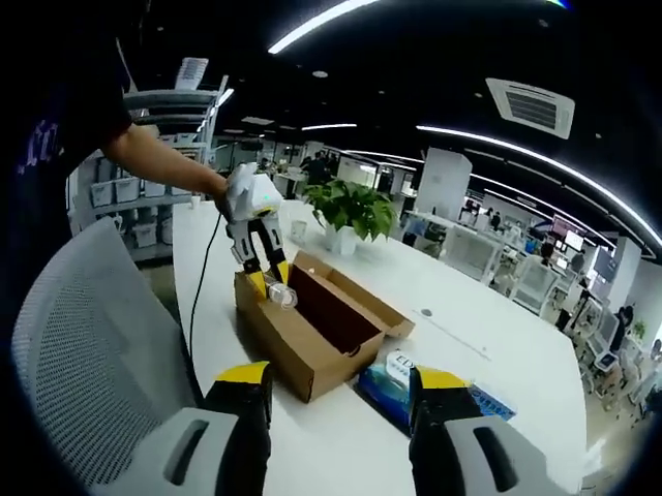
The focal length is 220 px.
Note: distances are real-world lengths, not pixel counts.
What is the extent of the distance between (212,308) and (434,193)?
5.78m

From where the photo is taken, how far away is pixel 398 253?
1.09 m

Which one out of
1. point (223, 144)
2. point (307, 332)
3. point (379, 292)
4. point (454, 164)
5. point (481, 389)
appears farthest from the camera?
point (223, 144)

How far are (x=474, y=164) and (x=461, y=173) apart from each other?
0.76m

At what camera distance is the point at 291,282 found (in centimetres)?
53.6

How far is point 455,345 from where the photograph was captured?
485 mm

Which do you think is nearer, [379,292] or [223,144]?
[379,292]

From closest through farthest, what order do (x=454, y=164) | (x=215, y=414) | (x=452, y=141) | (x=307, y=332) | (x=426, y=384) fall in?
(x=215, y=414) → (x=426, y=384) → (x=307, y=332) → (x=452, y=141) → (x=454, y=164)

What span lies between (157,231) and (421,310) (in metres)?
2.75

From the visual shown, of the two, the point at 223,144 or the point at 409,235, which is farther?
the point at 223,144

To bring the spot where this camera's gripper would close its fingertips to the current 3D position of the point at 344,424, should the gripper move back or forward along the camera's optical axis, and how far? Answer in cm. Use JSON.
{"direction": "forward", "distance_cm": 13.8}

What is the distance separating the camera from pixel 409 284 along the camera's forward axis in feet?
2.55

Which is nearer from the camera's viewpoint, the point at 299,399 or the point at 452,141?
the point at 299,399

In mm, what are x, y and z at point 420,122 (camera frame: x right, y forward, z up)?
(1631, 3598, 2955)

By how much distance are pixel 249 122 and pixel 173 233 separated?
232.41 inches

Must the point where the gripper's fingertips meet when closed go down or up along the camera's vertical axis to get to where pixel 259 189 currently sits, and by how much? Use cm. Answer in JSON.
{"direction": "up", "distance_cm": 15.4}

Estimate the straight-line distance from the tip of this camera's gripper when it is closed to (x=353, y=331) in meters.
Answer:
0.28

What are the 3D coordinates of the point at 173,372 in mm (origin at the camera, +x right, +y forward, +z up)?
(-264, 236, -168)

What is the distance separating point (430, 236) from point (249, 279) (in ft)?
15.32

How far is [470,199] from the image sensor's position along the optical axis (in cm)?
541.0

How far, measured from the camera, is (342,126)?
484.1 centimetres

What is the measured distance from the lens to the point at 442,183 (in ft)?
16.44

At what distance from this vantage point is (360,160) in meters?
5.72

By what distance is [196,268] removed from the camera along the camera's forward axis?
1.841ft

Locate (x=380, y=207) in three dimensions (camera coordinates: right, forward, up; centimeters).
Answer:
(15.0, 82.0, 22.6)

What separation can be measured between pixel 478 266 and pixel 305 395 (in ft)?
6.31

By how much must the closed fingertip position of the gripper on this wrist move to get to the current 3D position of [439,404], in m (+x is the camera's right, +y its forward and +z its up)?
(0.025, -0.064, 0.003)
